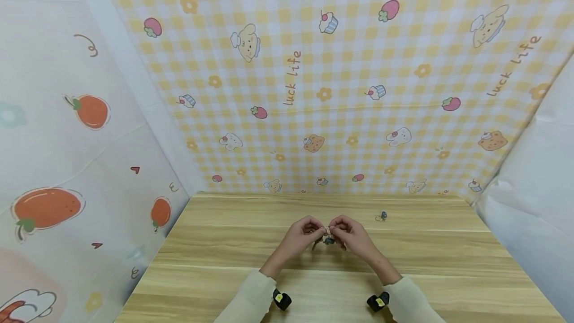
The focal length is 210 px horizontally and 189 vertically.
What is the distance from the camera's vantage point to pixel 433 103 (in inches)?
21.52

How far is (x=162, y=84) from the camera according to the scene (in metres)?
0.547

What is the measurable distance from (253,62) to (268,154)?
0.991 feet

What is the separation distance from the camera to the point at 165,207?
68.7 centimetres

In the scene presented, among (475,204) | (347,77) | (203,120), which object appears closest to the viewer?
(347,77)

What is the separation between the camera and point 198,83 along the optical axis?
21.25 inches

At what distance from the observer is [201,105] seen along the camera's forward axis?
1.906 feet

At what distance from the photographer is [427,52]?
0.473 m

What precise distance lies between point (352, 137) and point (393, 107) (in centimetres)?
13.9

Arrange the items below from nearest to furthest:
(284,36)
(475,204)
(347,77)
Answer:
(284,36) < (347,77) < (475,204)

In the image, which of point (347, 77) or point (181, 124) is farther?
point (181, 124)

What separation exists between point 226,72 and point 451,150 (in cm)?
68.7

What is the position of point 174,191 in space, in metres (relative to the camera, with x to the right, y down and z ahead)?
(-0.406, 0.117, 0.733)

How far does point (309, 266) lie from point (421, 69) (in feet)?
2.040

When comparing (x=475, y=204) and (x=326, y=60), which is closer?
(x=326, y=60)

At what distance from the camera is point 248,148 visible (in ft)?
2.201

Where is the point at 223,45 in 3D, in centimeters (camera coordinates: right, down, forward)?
(-15.1, -29.1, 47.2)

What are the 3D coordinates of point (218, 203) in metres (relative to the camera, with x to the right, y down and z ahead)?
(-0.264, 0.173, 0.772)

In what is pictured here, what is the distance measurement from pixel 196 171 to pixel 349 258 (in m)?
0.589

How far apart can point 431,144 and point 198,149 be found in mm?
724

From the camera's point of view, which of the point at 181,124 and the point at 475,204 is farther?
the point at 475,204

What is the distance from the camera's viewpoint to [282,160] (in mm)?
695

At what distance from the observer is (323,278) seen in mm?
539
